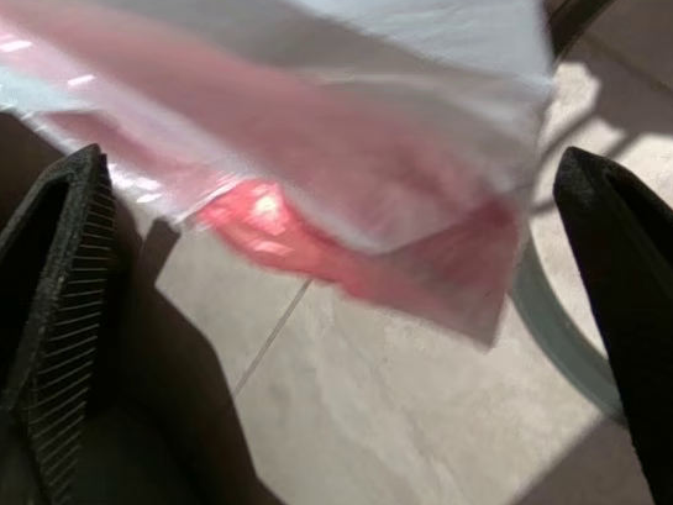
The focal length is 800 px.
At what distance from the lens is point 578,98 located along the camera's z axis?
1.174 feet

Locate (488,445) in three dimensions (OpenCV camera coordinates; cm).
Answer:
(8.2, 10.5, 45.2)

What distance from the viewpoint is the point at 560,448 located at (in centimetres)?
43.0

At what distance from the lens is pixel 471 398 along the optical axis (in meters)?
0.447

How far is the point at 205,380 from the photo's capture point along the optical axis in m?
0.545

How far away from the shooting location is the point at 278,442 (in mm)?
530

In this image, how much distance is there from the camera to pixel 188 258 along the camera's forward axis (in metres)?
0.514

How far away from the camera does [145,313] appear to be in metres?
0.553

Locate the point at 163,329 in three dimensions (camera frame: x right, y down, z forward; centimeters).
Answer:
(-12.0, 5.2, 54.7)

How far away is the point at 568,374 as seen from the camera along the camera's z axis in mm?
390

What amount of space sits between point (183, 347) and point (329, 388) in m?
0.114

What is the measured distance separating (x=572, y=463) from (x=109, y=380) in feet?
1.085

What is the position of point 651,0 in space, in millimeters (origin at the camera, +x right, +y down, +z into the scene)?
(128, -104, 330)

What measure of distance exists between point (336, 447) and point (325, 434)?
0.43 inches

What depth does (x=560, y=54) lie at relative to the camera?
0.354 meters
